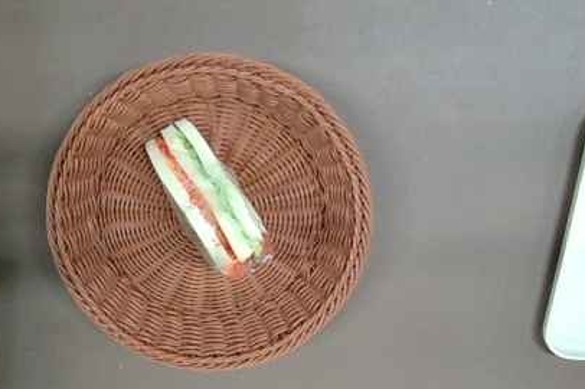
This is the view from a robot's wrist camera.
I'm trying to tell which is farther from the camera, the sandwich or the round reddish-brown wicker basket. Reply in plain English. Answer: It's the round reddish-brown wicker basket.
The round reddish-brown wicker basket — how wide is it in reality? Reply in plain English. Answer: Just about 29.0 cm.
